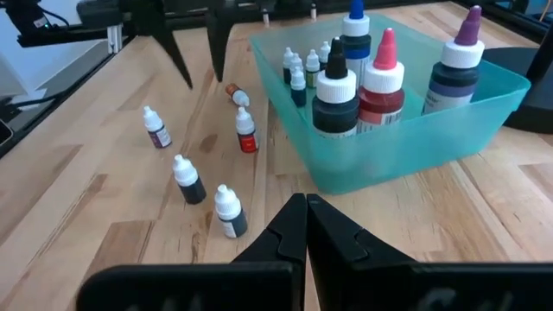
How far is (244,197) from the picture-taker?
24.8 centimetres

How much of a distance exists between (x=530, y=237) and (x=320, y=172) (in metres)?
0.152

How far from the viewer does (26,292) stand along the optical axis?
0.201 m

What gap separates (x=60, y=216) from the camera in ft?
0.831

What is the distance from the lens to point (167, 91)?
41.9 cm

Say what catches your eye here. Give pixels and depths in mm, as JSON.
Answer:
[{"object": "food coloring bottles", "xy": [187, 180], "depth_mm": 230}, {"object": "teal tray", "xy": [406, 147], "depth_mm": 218}]

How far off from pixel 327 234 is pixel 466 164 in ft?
0.777

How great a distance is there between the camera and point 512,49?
35.8cm

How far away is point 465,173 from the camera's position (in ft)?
0.799

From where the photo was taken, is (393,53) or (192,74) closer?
(393,53)

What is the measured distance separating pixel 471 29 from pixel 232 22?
21.6cm

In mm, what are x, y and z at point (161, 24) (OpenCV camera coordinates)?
(-114, -125, 264)

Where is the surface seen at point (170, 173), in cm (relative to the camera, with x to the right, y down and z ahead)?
(-11.1, 1.6, 28.2)

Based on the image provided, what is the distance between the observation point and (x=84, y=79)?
481mm

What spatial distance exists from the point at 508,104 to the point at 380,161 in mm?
109

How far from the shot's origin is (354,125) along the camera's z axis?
20.8 cm

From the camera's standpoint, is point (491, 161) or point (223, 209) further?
point (491, 161)

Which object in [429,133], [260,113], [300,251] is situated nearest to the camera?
[300,251]
